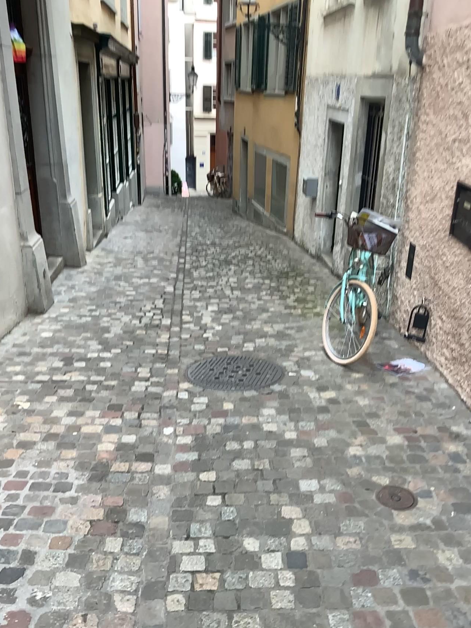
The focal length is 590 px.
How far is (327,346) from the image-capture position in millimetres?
4439

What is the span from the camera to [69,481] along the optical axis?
2.78 meters

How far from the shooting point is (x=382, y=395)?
12.3 feet

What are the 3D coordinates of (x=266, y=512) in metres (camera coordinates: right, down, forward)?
(0.14, 0.88, 2.62)

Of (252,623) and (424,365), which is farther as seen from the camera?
(424,365)

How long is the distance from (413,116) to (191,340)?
2.60 metres

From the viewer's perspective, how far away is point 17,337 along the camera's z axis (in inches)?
180

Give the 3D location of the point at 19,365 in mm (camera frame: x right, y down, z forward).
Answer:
(-1494, 357, 4119)

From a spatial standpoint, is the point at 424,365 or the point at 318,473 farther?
the point at 424,365

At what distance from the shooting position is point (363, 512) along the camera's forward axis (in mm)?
2614

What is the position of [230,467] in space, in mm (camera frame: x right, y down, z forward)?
(-26, 775, 2976)

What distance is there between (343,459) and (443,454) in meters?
0.53

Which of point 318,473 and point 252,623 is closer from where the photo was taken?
point 252,623

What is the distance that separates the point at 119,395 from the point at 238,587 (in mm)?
1791

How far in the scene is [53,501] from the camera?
8.61ft

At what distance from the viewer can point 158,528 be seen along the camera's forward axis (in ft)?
8.17

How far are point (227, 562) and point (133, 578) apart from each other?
0.36 metres

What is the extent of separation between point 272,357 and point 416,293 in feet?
4.17

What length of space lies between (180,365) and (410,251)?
2083 mm

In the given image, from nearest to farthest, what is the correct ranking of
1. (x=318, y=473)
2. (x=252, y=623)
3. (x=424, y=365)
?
(x=252, y=623) < (x=318, y=473) < (x=424, y=365)

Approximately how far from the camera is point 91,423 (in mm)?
3356

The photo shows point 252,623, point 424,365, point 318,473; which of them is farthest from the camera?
point 424,365

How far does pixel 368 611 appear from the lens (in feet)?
6.72
